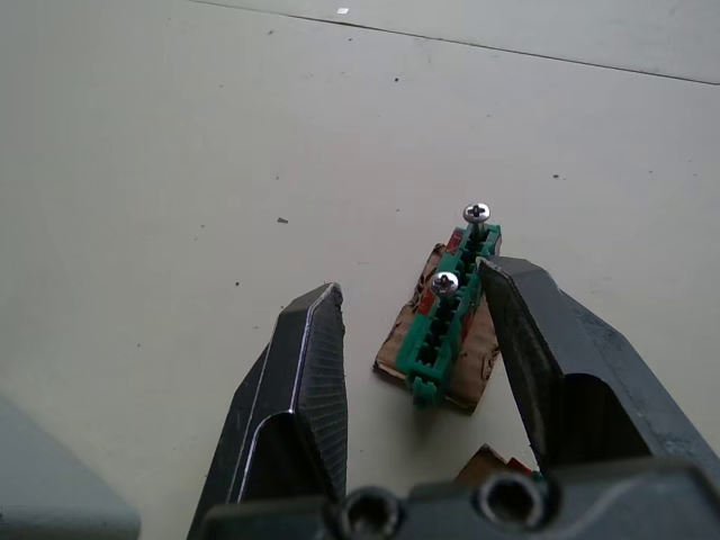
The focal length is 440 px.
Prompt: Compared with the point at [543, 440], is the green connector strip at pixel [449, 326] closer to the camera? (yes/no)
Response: no

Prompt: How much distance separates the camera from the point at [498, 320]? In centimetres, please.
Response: About 8.7 cm.

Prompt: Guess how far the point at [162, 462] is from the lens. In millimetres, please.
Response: 98 mm, roughly.

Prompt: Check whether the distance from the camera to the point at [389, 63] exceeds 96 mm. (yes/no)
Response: yes

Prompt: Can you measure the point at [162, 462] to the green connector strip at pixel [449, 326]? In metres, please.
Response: It's about 0.071 m.

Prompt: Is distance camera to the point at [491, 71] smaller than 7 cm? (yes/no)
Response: no

